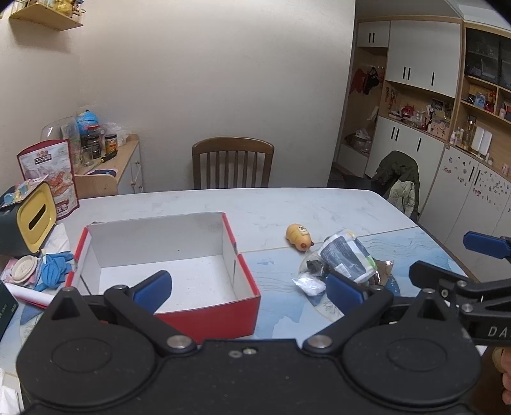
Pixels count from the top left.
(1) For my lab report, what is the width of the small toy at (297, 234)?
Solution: About 1.8 inches
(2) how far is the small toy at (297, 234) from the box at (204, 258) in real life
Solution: About 8.3 inches
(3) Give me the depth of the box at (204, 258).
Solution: About 19.2 inches
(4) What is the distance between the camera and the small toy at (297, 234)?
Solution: About 20.9 inches
